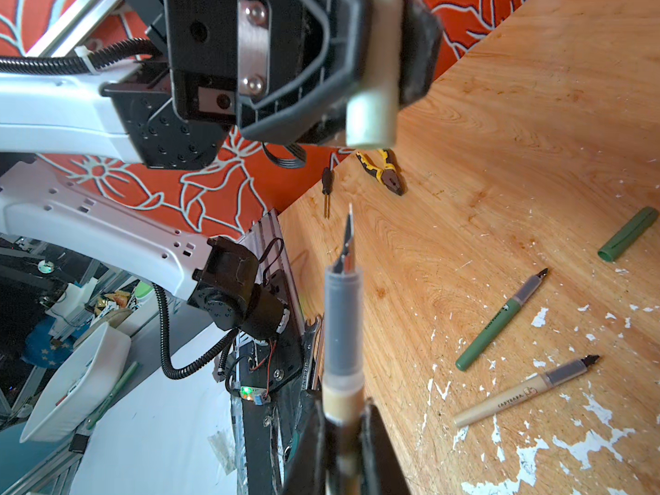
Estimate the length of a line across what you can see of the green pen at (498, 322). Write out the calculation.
Real size ≈ 12.4 cm
Opposite edges: (458, 368), (546, 268)
Apparent size = √((546 - 458)² + (368 - 268)²) = 133 px
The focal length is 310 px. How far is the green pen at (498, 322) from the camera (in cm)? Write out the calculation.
Depth = focal length · real size / apparent size = 310 · 12.4 / 133 = 28.9 cm
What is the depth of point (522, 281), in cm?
30.9
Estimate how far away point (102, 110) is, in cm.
21.0
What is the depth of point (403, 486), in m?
0.06
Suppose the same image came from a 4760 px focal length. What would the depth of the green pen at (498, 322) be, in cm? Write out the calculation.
Depth = focal length · real size / apparent size = 4760 · 12.4 / 133 = 443.8 cm
